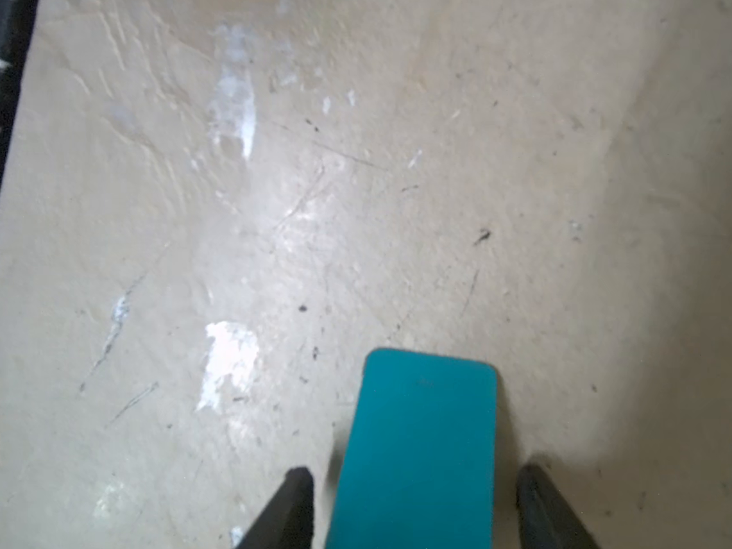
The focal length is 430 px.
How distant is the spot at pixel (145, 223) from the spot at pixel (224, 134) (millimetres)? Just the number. 29
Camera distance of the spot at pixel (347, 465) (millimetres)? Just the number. 89
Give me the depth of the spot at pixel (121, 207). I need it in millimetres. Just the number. 114
